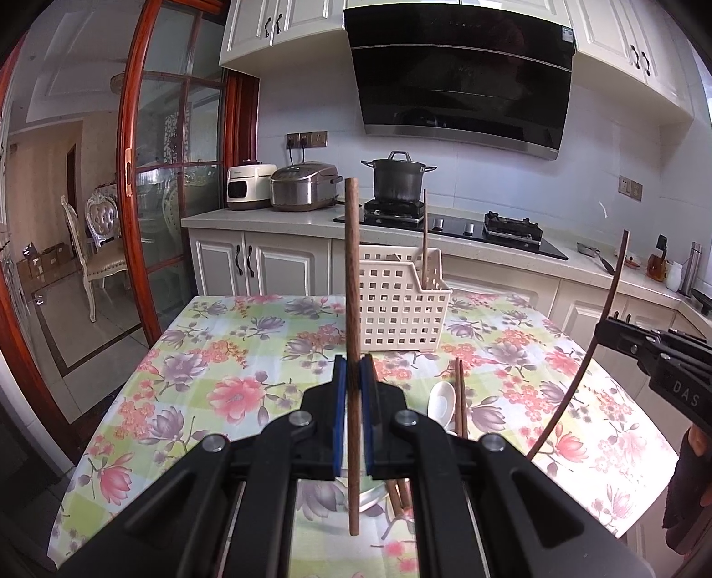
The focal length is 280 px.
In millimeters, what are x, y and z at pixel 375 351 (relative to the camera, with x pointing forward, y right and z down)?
(427, 30, 96)

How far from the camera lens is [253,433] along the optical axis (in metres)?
0.266

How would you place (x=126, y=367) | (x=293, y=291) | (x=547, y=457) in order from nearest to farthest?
(x=547, y=457) → (x=293, y=291) → (x=126, y=367)

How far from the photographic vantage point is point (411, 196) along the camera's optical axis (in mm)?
994

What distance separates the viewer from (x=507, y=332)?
19.17 inches

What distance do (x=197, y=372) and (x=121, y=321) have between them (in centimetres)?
216.2

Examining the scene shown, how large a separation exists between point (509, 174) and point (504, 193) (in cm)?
9.5

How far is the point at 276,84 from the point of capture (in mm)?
1293

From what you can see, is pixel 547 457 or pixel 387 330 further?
pixel 387 330

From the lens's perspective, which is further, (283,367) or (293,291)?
(293,291)

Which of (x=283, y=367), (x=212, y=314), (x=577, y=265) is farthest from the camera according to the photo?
(x=577, y=265)

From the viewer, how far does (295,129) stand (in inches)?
54.04

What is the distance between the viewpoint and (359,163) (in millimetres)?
1332

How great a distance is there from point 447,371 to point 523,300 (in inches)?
15.76

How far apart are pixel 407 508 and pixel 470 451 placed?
0.658ft

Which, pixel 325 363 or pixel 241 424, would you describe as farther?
pixel 325 363

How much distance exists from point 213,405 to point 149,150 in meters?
1.316

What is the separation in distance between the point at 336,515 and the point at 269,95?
6.077ft

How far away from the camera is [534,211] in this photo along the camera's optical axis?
3.642 feet

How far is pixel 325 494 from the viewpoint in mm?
207

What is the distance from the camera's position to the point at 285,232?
3.036 ft

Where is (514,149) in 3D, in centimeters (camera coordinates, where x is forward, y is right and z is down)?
(98.2, 69.9, -61.7)

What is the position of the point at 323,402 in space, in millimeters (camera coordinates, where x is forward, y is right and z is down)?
(84, -10, 36)
